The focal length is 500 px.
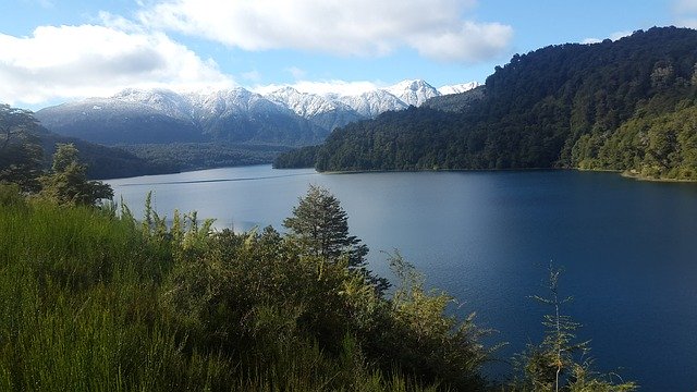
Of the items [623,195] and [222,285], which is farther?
[623,195]

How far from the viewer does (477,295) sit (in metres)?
30.8

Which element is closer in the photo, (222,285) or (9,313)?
(9,313)

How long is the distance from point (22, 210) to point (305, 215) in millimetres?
27414

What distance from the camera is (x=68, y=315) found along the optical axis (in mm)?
2469

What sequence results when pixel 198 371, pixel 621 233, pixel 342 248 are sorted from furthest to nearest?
pixel 621 233
pixel 342 248
pixel 198 371

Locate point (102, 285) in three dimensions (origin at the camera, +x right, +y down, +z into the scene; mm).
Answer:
(-1578, 577, 3186)

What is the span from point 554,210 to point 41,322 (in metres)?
69.3

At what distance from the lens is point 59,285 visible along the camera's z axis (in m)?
3.02

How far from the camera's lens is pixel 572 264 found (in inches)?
1526

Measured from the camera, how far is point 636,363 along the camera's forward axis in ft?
72.2

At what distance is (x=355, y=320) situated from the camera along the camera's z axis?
4688 mm

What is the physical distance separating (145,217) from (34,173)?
30.3m

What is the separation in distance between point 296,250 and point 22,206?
3.30 meters

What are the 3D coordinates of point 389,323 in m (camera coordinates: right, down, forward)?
(0.44, 1.37, 5.31)

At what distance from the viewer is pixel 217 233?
5.11m

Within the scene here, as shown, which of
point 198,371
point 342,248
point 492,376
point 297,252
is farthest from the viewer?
point 342,248

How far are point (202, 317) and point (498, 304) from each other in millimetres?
28135

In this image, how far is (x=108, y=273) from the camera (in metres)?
3.79

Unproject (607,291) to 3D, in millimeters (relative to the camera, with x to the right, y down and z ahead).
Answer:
(16479, 6071, 31594)

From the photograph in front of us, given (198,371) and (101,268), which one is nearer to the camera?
(198,371)

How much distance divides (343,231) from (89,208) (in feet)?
88.1

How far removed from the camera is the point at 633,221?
178 ft
